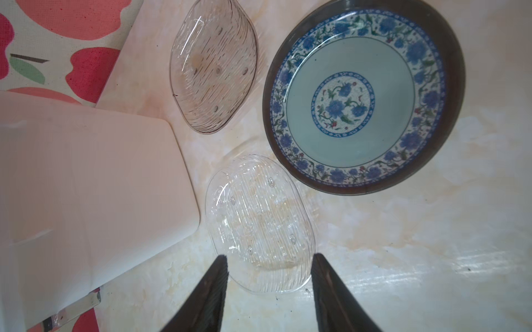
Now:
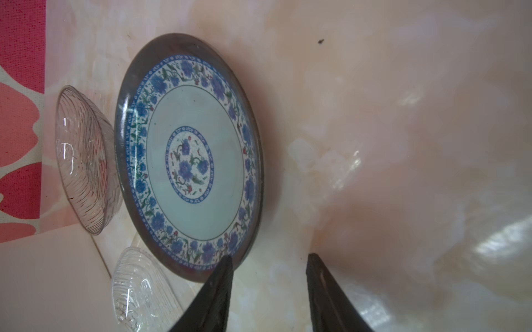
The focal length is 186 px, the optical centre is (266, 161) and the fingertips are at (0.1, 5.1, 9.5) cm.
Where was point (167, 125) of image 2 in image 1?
[331, 65]
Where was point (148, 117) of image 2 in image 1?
[310, 52]
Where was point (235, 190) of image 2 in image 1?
[389, 137]
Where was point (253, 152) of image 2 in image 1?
[436, 114]
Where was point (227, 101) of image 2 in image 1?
[419, 67]
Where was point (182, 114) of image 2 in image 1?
[355, 61]
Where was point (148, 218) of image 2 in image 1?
[278, 135]
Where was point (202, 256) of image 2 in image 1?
[331, 177]
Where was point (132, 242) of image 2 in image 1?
[231, 151]
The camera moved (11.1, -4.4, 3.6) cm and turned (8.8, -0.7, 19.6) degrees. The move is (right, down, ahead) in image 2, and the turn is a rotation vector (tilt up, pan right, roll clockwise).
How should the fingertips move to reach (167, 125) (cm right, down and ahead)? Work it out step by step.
In image 1: (331, 65)
Lens distortion: small
Corrected for the turn = (331, 65) rotated by (-8.8, 0.7, -19.6) degrees = (300, 83)
Shift in x = 300 - 167 = 133 px
Pixels from centre = 300 - 266 = 34 px
Depth = (focal length * move right - pixels from centre * move ahead) / shift = (186 * 11.1 - 34 * 3.6) / 133 = (2064.6 - 122.4) / 133 = 1942.2 / 133 = 14.6 cm
Right of the camera ~ -7.8 cm
Down from the camera ~ -2.6 cm
From the fingertips = (right, down, depth) - fingertips = (-7.8, -2.6, 14.6) - (0.1, 5.1, 9.5) = (-7.9, -7.7, 5.1) cm
Between the fingers? no
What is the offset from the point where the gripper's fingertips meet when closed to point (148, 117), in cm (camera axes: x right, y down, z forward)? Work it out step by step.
In image 1: (310, 52)
Lens distortion: small
Corrected for the turn = (310, 52) rotated by (-8.8, 0.7, -19.6) degrees = (277, 79)
Shift in x = 277 - 148 = 129 px
Pixels from centre = 277 - 266 = 11 px
Depth = (focal length * move right - pixels from centre * move ahead) / shift = (186 * 11.1 - 11 * 3.6) / 129 = (2064.6 - 39.6) / 129 = 2025 / 129 = 15.7 cm
Right of the camera ~ -10.0 cm
Down from the camera ~ -3.4 cm
From the fingertips = (right, down, depth) - fingertips = (-10.0, -3.4, 15.7) - (0.1, 5.1, 9.5) = (-10.1, -8.5, 6.2) cm
Between the fingers? no
